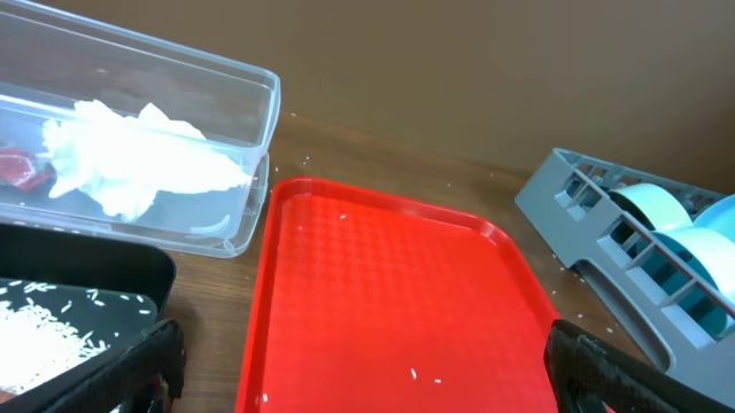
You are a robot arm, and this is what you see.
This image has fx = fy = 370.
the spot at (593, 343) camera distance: 8 cm
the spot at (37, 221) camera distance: 28 cm
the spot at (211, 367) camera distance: 24 cm
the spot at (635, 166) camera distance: 71 cm
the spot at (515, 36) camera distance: 55 cm
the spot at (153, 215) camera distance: 30 cm
